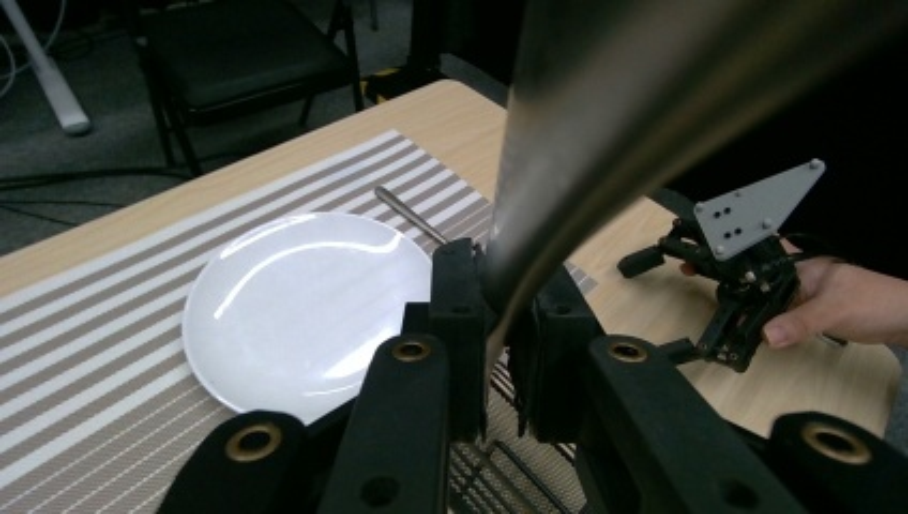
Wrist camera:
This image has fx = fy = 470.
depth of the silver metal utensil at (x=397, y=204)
0.469 m
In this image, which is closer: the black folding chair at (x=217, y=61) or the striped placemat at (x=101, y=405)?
the striped placemat
